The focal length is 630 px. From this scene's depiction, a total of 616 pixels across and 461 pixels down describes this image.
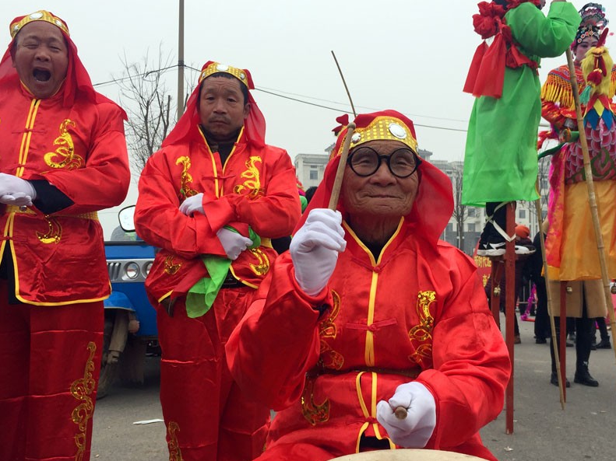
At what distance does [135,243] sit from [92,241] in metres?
3.11

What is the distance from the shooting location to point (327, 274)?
5.51 ft

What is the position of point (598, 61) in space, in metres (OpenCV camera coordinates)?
(2.24, -1.30, 4.76)

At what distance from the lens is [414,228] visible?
216cm

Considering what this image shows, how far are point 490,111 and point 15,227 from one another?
2.87 metres

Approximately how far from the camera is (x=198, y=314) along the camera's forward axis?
2658mm

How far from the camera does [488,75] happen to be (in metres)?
3.98

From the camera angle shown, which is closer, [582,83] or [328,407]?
[328,407]

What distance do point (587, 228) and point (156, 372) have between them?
15.7 feet

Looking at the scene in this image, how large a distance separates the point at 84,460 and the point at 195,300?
857 mm

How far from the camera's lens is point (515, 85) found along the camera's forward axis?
3.99m

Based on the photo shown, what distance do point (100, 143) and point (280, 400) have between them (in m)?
1.62

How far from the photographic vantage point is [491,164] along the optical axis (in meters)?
4.03

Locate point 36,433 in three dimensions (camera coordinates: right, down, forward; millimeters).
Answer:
(-1123, 842, 2629)

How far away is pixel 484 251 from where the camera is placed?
14.1ft

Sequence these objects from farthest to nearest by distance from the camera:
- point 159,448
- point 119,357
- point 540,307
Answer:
point 540,307 > point 119,357 > point 159,448

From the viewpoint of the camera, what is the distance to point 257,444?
2.83m

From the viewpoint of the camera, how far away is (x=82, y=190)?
2.72 metres

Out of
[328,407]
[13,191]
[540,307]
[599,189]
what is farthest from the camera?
[540,307]

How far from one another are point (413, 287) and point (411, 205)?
0.95ft

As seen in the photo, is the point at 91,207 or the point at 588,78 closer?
the point at 91,207

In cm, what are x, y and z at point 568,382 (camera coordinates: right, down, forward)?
(245, 144, 575)

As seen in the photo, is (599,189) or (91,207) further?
(599,189)
